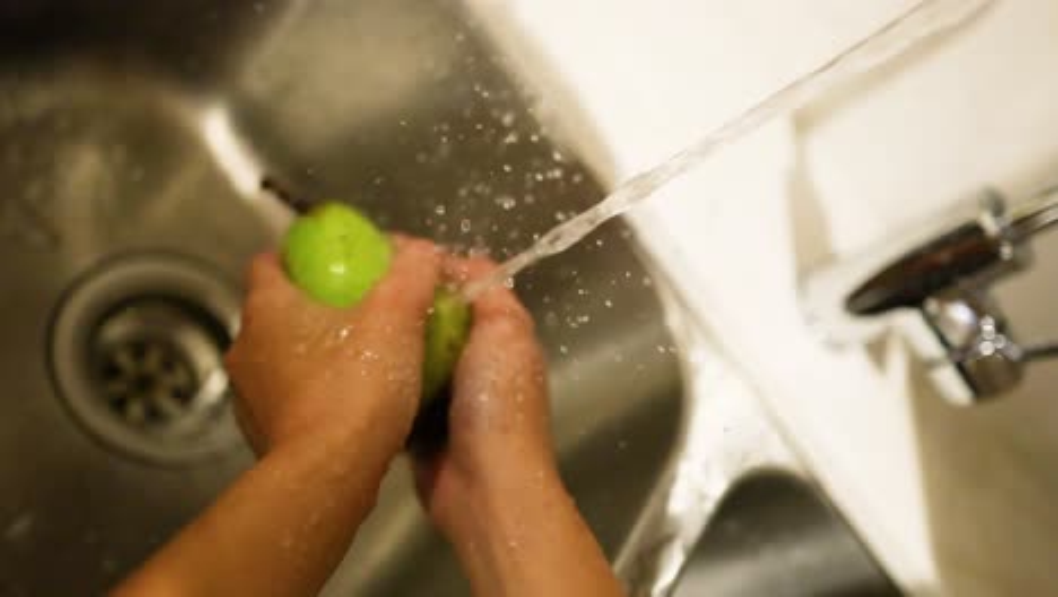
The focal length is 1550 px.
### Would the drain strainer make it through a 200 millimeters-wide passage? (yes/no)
Yes

